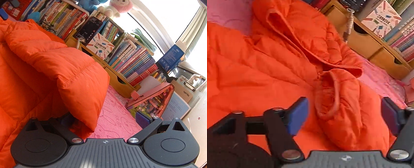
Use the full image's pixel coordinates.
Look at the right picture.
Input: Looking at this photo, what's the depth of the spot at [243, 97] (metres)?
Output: 0.159 m
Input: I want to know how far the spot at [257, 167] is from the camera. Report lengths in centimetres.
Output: 5.8 cm
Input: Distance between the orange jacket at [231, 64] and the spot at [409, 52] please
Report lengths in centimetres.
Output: 69.0 cm
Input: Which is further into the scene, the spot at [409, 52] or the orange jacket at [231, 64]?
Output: the spot at [409, 52]
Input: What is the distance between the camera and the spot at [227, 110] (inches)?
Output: 5.5 in
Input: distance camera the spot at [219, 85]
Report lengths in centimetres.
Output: 14.7 cm
